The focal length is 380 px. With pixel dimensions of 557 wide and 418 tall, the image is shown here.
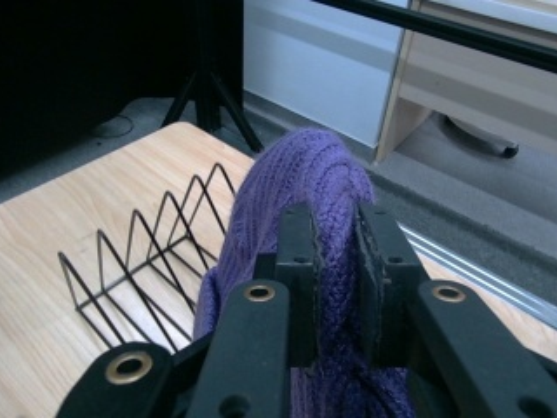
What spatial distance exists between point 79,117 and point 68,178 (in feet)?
3.62

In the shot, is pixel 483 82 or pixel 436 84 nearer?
pixel 483 82

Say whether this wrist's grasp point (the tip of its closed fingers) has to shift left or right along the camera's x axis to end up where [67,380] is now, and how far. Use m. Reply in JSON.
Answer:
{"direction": "left", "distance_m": 0.228}

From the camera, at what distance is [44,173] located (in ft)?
5.06

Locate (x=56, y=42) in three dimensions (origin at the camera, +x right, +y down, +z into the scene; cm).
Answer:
(-77.0, -58.0, 135.5)

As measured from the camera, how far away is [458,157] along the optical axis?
65.59 inches

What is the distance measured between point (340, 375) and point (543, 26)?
49.54 inches

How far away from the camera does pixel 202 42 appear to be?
1457 millimetres

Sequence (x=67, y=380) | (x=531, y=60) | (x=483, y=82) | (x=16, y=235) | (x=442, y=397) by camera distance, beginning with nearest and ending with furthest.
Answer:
(x=442, y=397), (x=67, y=380), (x=16, y=235), (x=531, y=60), (x=483, y=82)

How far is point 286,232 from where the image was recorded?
89 millimetres

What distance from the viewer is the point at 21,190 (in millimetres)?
1463

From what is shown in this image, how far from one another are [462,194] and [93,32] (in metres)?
1.54

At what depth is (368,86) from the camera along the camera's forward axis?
145.8cm

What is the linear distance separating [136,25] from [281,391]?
176.2cm

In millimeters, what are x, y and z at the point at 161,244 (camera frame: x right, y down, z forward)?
(-158, 48, 521)

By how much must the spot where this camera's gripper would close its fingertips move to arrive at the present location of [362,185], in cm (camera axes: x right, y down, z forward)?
(1.3, -1.4, 1.3)

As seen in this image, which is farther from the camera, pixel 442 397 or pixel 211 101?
pixel 211 101

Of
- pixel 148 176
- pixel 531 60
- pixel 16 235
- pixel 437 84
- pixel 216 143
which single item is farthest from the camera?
pixel 437 84

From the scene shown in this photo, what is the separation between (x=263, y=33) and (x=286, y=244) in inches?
69.25

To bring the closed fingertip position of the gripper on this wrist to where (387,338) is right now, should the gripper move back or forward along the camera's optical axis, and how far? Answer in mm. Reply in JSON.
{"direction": "back", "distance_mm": 34}

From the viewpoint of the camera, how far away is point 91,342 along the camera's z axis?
1.381ft

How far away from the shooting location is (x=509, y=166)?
1630mm

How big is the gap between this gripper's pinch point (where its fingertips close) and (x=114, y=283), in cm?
43.2

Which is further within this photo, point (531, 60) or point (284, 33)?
point (284, 33)

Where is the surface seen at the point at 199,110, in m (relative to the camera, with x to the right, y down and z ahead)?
(-0.342, -0.429, 1.671)

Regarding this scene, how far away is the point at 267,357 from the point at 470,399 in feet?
0.09

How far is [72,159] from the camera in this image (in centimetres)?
161.6
